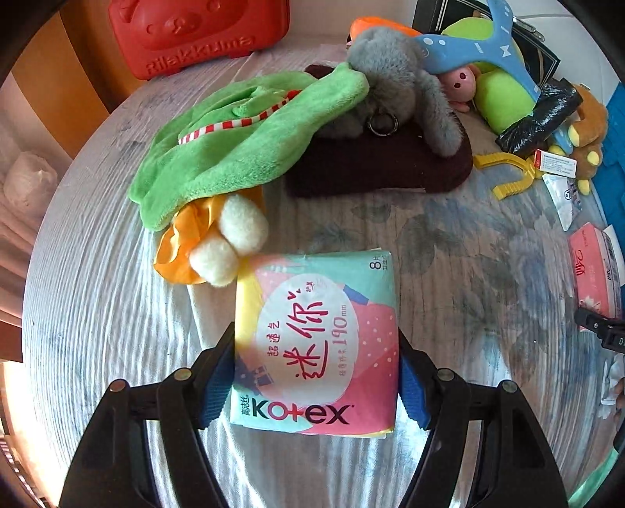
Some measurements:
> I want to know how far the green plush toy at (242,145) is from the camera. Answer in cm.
Maybe 11.4 centimetres.
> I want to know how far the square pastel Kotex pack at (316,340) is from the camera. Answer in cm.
Maybe 9.6 centimetres.
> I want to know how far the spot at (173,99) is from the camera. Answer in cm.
Maybe 23.1 centimetres.
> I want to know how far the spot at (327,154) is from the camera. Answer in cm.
Maybe 16.3 centimetres.
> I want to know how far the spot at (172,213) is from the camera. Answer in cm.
Maybe 11.2 centimetres.
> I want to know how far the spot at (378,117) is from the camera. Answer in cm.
Maybe 16.2 centimetres.
